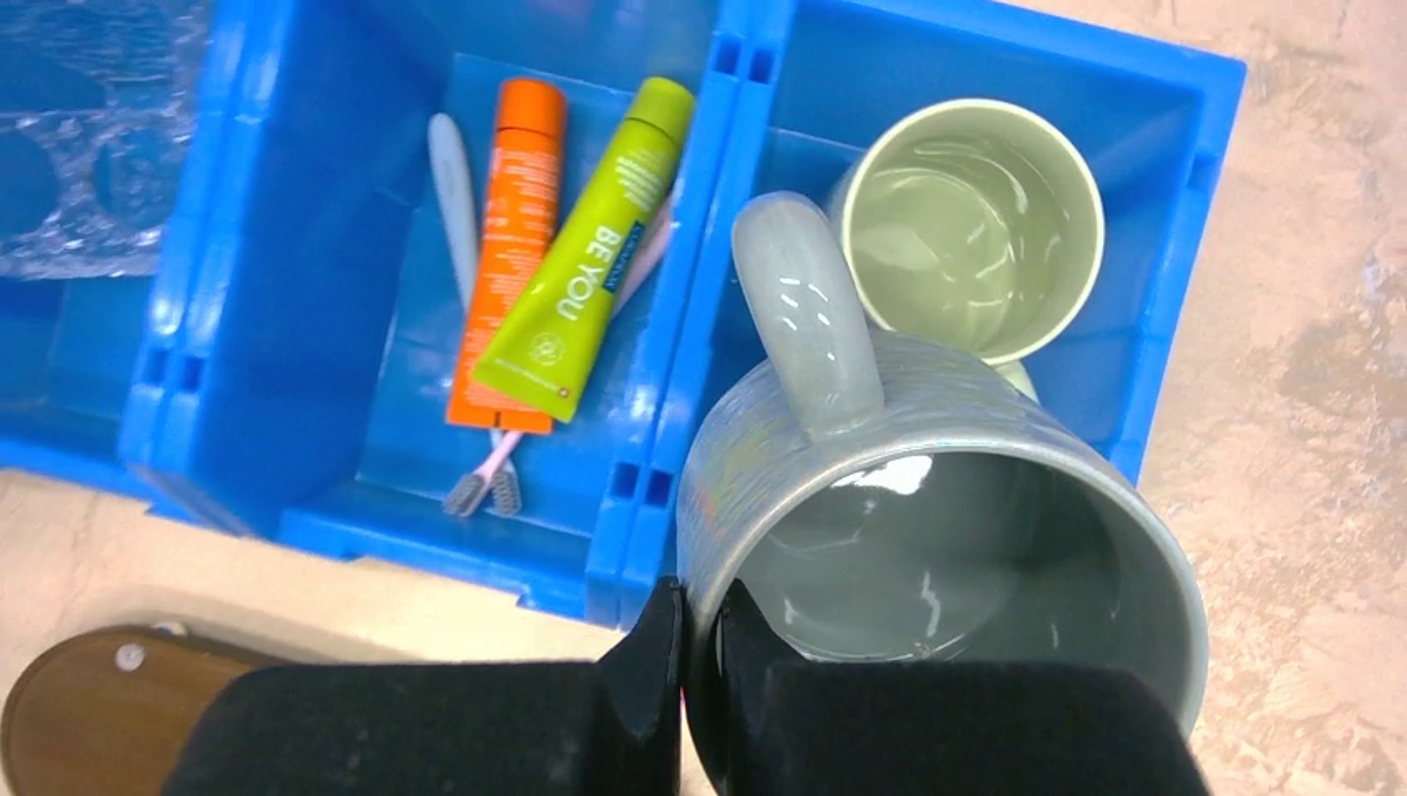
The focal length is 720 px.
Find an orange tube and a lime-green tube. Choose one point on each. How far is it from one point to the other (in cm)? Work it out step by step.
Orange tube: at (525, 173), depth ≈ 30.2 cm
Lime-green tube: at (545, 347), depth ≈ 30.2 cm
Difference in the image plane ≈ 7.4 cm
Depth difference = 30.2 - 30.2 = 0.0 cm
Distance = √(difference in the image plane² + depth difference²) = √(7.4² + 0.0²) = 7.4 cm
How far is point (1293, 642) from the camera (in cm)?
33.6
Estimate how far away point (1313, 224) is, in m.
0.332
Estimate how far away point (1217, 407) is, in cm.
33.3
